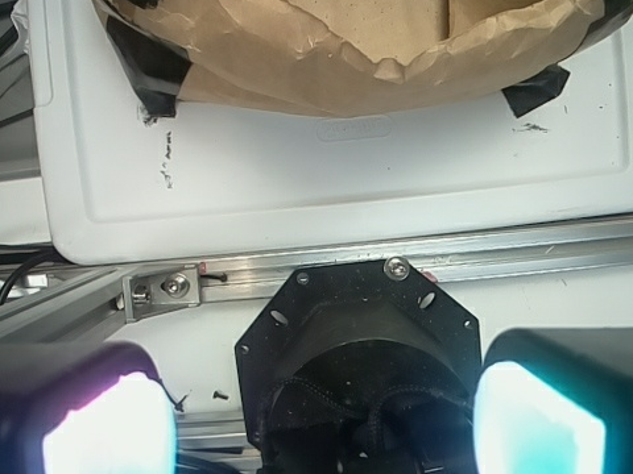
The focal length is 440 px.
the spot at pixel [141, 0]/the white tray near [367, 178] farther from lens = The white tray near [367, 178].
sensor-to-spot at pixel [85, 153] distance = 0.287 meters.
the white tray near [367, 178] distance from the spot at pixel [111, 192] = 0.173 meters.
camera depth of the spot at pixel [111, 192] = 0.288 meters.
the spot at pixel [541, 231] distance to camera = 0.289 meters.
